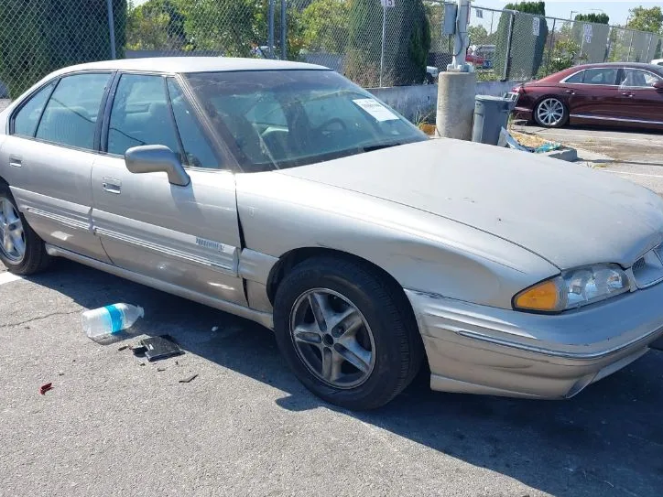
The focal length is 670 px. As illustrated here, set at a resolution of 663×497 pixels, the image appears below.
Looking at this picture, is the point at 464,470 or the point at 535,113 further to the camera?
the point at 535,113

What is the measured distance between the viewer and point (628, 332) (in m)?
2.67

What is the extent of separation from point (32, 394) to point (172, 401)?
72 cm

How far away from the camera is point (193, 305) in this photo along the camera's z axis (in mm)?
4460

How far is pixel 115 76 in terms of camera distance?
4090 millimetres

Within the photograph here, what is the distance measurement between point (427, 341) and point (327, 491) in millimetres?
718

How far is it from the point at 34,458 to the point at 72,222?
5.73 feet

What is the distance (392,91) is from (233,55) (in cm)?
313

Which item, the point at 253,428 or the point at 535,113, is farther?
the point at 535,113

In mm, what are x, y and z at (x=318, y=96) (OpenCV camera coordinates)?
(-80, -916, 4026)

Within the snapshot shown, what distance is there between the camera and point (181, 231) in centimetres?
353

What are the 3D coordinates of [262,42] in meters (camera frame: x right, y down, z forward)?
(-1.13, -3.37, 10.91)

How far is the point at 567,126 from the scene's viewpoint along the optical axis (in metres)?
14.5

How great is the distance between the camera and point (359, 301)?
9.52 feet

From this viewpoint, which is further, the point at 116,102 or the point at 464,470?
the point at 116,102

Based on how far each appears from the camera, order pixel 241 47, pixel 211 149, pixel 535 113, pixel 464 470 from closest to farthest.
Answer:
pixel 464 470
pixel 211 149
pixel 241 47
pixel 535 113

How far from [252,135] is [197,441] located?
1584mm

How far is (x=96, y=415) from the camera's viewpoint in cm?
313

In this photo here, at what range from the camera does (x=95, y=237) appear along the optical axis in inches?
159

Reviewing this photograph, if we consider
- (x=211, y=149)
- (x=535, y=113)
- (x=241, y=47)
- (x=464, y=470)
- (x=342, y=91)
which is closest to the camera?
(x=464, y=470)

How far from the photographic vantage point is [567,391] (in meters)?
2.66

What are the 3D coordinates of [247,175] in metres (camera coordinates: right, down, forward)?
(-0.42, -0.36, 3.32)

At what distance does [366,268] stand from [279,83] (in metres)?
1.56
